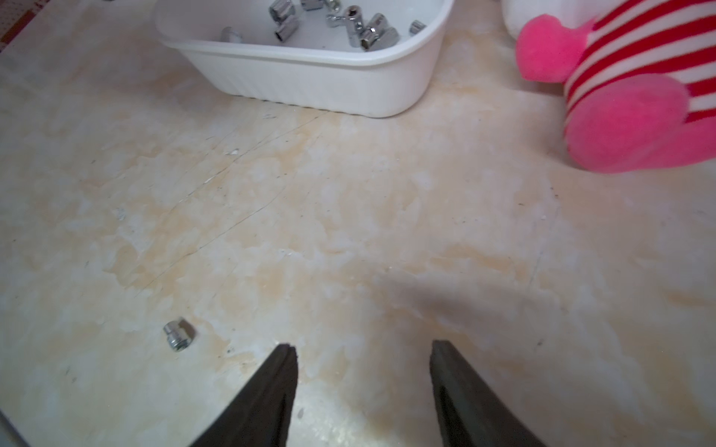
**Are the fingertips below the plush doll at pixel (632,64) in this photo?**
yes

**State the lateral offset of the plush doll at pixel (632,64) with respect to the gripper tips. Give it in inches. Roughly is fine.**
5 to the right

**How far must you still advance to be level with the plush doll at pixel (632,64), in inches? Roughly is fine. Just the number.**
3

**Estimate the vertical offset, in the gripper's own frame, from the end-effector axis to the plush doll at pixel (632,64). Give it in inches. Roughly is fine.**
4 up

